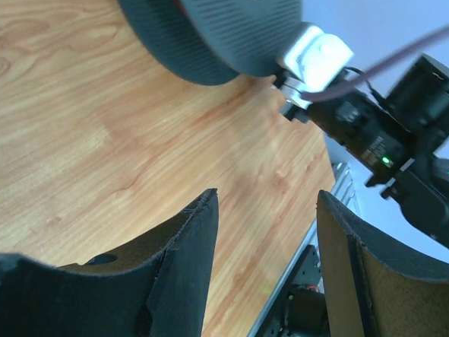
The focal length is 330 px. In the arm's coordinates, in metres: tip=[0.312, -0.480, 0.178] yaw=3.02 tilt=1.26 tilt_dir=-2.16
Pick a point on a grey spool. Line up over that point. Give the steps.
Grey spool: pixel (245, 25)
Spot straight below the gripper: (87, 193)
Error right in the image ≈ 0.095 m
Error up in the image ≈ 0.154 m
Image right, in the arm's axes = (cos(yaw), sin(yaw)) = (cos(3.02), sin(3.02)) = (-0.993, 0.121)
Image up, in the arm's axes = (-sin(yaw), cos(yaw)) = (-0.121, -0.993)
Move = error right × image right + error up × image up = 0.095 × (-0.993, 0.121) + 0.154 × (-0.121, -0.993) = (-0.113, -0.141) m
Goal = tip + move = (0.312, -0.480) + (-0.113, -0.141) = (0.199, -0.621) m
Length of the move = √((-0.113)² + (-0.141)²) = 0.181 m
Lined up already (within 0.02 m)? 0.181 ≥ 0.02, so no
